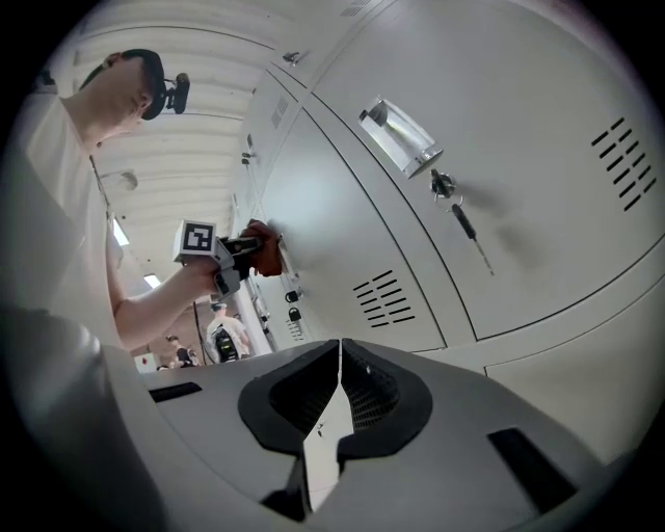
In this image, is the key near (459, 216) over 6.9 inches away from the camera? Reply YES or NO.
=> NO
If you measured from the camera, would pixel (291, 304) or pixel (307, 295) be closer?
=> For pixel (291, 304) versus pixel (307, 295), closer to the camera is pixel (307, 295).
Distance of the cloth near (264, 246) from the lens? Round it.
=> From where the picture was taken, the cloth near (264, 246) is about 14 inches away.
